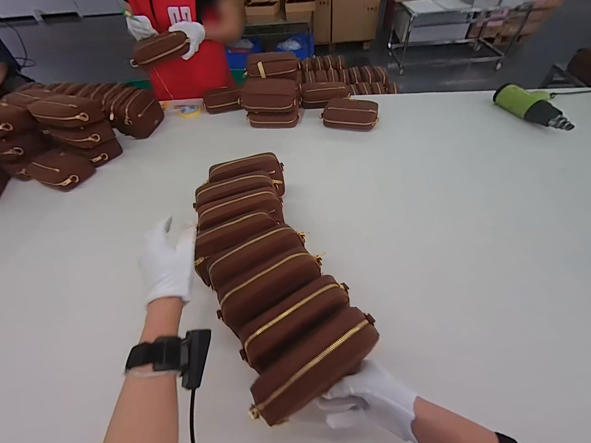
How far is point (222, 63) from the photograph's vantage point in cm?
111.7

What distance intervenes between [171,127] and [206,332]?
958 mm

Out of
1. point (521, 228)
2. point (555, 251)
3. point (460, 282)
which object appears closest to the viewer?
point (555, 251)

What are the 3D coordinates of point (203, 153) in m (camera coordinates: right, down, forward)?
(-0.416, -0.307, 1.123)

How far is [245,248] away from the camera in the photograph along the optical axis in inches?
17.97

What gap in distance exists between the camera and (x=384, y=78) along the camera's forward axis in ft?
4.195

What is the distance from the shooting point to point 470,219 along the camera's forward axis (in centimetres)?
122.7

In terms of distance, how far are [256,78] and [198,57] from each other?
1.158 ft

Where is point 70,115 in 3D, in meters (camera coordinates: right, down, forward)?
(-0.684, -0.322, 0.757)

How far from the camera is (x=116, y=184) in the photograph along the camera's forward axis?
2.973ft

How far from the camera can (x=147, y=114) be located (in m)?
0.938

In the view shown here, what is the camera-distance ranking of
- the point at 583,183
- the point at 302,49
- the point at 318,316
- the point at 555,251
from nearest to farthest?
1. the point at 318,316
2. the point at 583,183
3. the point at 555,251
4. the point at 302,49

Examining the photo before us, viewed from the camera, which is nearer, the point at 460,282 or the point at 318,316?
the point at 318,316

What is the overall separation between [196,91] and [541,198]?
147.8 cm

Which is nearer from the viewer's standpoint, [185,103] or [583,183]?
[583,183]

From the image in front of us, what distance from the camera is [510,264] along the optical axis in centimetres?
112.3

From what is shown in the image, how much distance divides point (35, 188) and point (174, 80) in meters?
0.621

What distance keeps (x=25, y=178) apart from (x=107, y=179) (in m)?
0.231

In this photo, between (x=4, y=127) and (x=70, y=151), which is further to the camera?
(x=70, y=151)

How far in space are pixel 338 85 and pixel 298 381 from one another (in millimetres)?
1011

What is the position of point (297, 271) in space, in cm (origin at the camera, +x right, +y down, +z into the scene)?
(0.4, 8.7, 43.9)

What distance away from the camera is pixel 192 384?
1.039 feet

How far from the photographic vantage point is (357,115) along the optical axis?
88.0 centimetres
